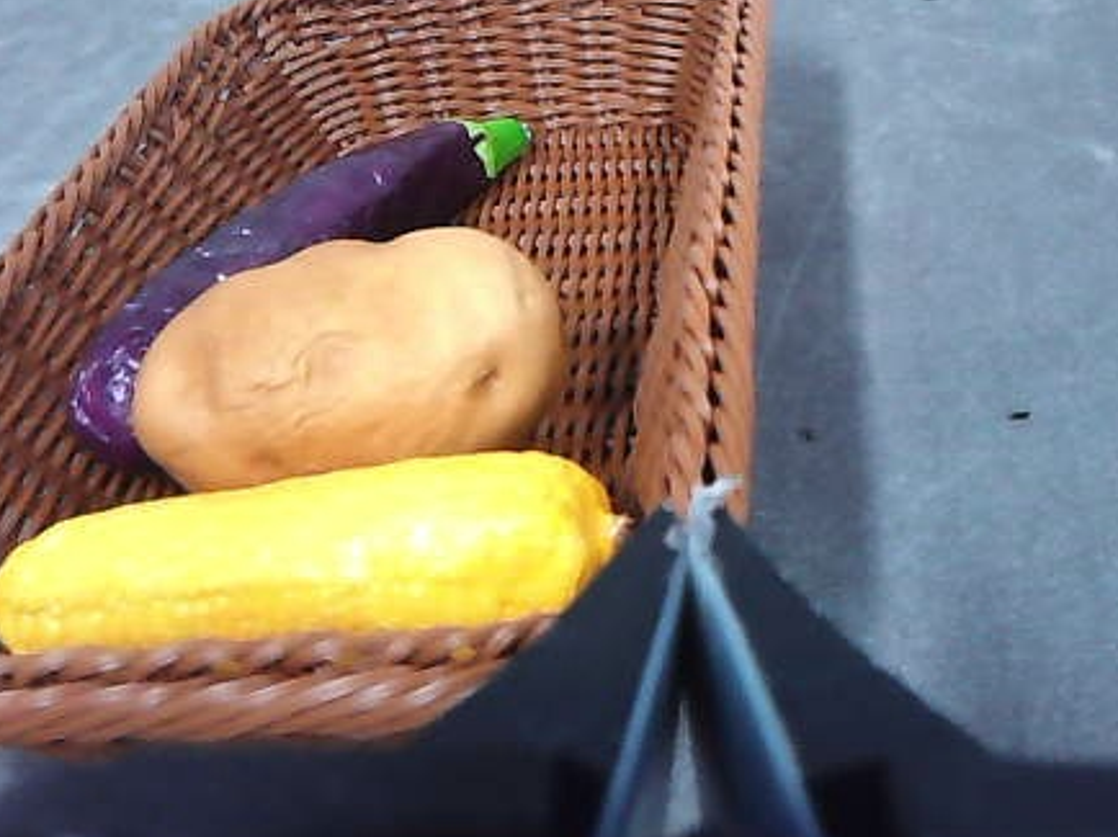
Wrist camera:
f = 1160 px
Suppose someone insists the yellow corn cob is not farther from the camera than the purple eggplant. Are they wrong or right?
Right

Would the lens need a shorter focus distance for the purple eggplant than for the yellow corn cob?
No

